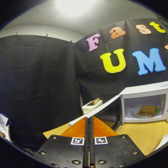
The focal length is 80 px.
the toaster at 92,105 observed depth (inches):
24.4
distance from the orange mat at 99,129 to the spot at 82,80 (inches):
45.0
depth at the spot at 82,80 (inches):
48.2
camera-to-microwave door at 105,107 distance (inches):
10.1
lens-to-orange mat at 99,129 distance (inches):
3.5
true distance the microwave door at 105,107 to the food at 147,109 (inches):
14.4
